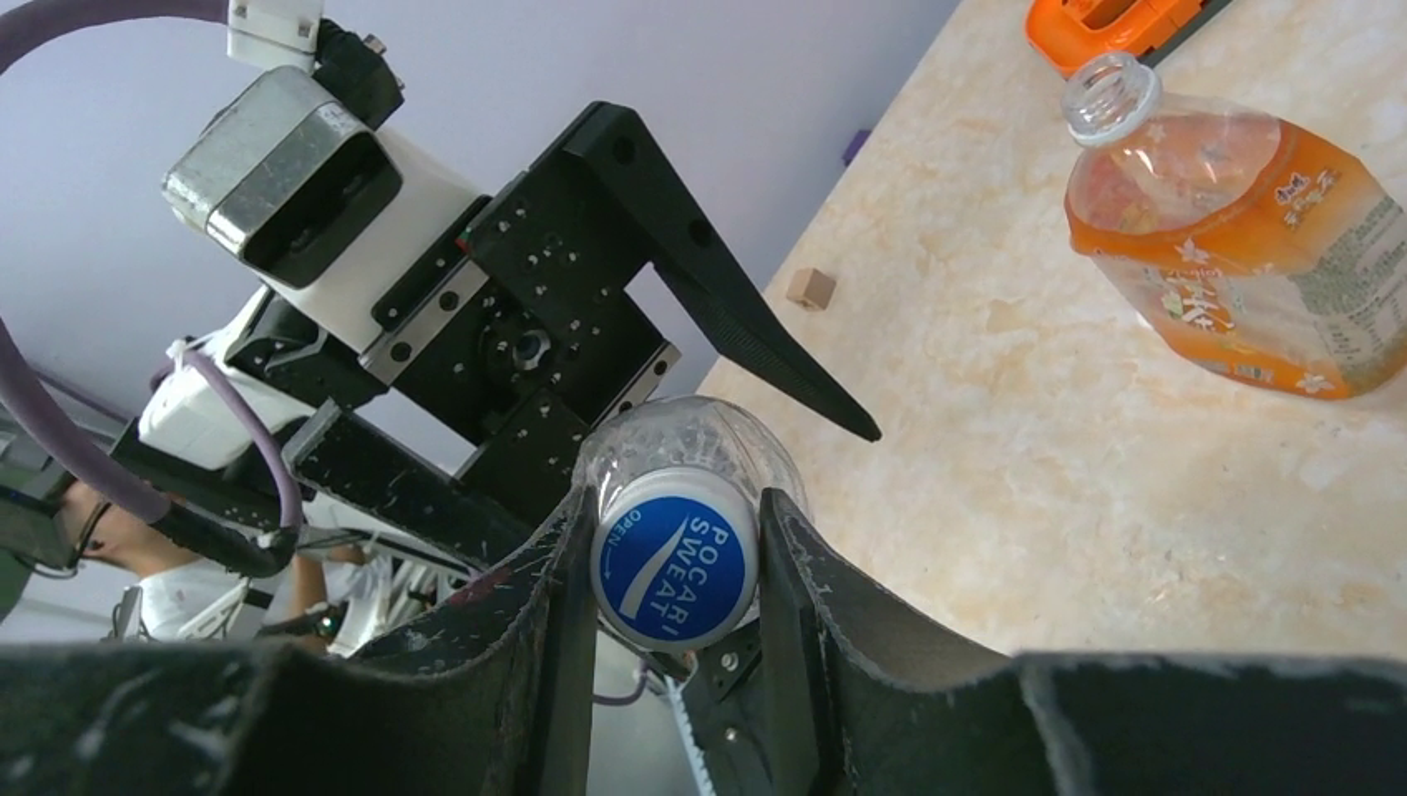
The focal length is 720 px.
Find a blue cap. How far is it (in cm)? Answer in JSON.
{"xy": [676, 534], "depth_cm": 12.3}
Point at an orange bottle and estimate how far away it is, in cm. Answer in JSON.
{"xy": [1238, 224], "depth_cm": 24.7}
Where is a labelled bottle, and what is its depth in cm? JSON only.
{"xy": [681, 587], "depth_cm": 12.4}
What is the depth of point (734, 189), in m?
0.809
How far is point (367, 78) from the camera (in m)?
0.166
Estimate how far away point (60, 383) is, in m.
0.692
